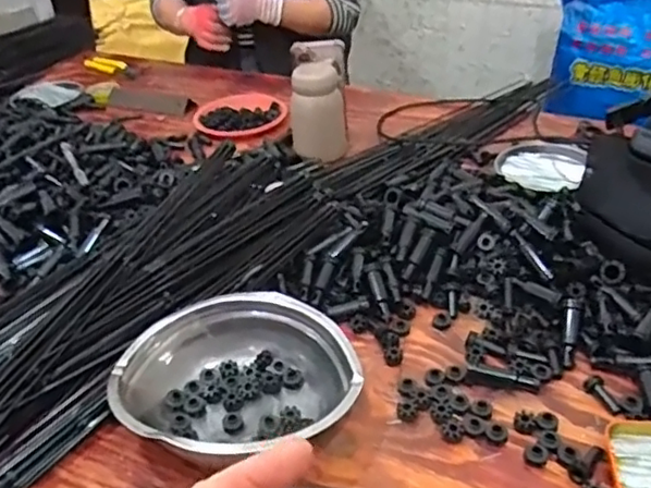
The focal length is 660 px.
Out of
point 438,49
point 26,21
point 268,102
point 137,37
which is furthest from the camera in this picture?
point 137,37

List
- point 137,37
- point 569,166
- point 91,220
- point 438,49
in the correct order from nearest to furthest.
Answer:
point 91,220 → point 569,166 → point 438,49 → point 137,37

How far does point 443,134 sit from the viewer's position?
1.090 m

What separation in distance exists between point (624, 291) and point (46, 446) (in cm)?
59.0

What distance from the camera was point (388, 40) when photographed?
2.236 m

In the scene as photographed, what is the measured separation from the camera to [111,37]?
7.993 ft

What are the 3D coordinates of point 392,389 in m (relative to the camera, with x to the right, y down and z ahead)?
(0.064, 0.140, 0.635)

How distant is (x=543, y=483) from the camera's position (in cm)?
54.0

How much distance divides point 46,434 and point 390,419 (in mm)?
312

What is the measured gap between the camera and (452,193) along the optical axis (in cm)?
86.0

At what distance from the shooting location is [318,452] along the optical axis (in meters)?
0.577

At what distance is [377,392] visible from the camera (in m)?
0.635

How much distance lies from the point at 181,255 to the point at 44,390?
0.197m

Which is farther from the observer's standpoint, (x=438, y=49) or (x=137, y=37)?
(x=137, y=37)

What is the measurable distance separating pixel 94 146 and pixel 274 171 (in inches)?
14.29

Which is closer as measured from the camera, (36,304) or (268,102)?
(36,304)

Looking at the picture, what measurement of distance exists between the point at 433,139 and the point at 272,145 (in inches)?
10.37

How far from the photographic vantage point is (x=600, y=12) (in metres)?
1.626

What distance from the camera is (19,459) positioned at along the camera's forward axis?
0.572 m

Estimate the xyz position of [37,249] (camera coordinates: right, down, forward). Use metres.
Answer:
(-0.373, 0.008, 0.856)

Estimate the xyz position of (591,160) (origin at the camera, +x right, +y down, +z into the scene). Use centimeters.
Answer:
(33.6, -10.5, 83.4)

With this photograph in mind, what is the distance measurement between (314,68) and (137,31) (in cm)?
170.5

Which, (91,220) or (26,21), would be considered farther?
(26,21)
